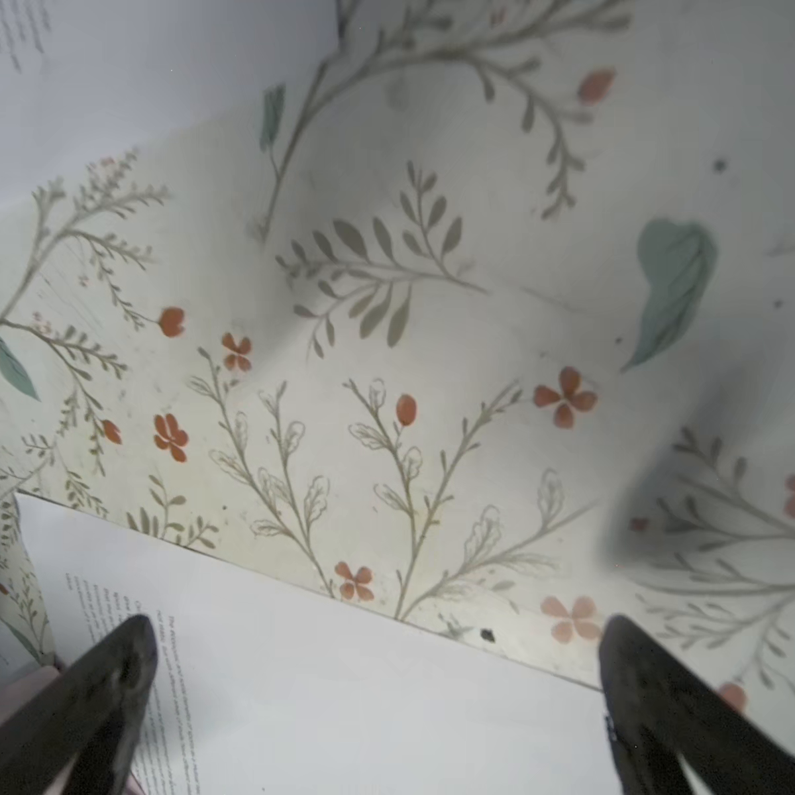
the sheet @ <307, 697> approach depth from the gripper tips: 37 mm
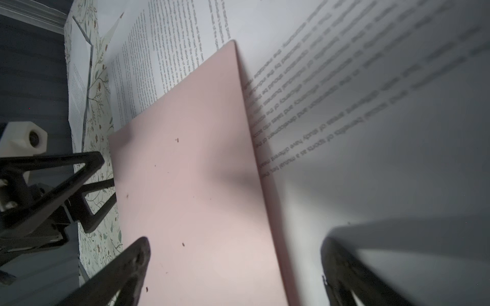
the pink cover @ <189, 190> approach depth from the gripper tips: 58 mm
